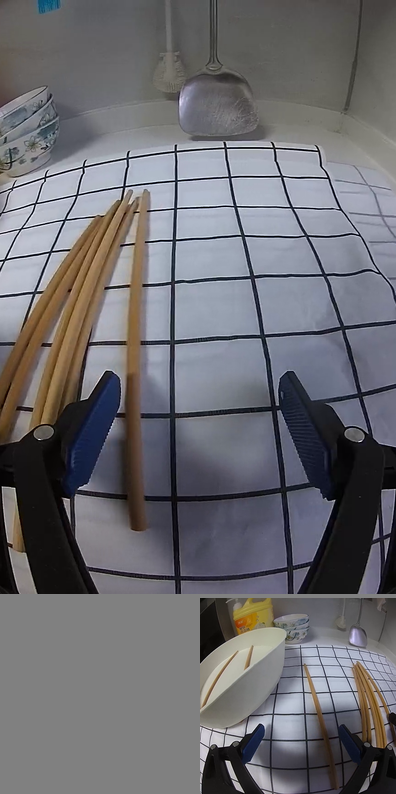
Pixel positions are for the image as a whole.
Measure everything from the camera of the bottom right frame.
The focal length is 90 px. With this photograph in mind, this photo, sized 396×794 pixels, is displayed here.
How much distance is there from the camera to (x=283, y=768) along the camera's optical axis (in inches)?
3.50

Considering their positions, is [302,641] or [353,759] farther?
[302,641]

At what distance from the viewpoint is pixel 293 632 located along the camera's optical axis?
22.8 centimetres

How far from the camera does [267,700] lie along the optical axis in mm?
151

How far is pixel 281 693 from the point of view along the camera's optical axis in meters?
0.157

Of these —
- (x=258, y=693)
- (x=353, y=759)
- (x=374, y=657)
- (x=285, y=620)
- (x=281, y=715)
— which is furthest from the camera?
(x=374, y=657)

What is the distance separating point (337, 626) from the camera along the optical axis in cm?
29.2

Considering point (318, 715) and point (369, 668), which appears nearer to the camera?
point (318, 715)

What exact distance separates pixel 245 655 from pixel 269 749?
0.813 ft

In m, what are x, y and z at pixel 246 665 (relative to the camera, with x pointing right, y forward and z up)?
(-0.119, 0.180, 0.070)

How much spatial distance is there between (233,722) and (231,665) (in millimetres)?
178

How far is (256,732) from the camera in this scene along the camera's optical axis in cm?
8.6

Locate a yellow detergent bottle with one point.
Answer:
(253, 617)

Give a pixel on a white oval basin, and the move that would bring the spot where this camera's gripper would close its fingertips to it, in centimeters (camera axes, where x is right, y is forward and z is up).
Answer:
[271,673], offset (-4.1, -1.0, 6.9)

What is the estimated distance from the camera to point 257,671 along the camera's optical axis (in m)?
0.089

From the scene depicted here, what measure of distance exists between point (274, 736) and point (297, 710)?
0.051 meters

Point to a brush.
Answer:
(340,622)

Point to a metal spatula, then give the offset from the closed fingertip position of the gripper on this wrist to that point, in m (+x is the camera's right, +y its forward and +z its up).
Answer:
(357, 635), offset (0.216, 0.112, 0.271)

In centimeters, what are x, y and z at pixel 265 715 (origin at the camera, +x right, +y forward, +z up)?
(-5.0, 13.5, -2.9)

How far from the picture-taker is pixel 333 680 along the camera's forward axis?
6.84 inches
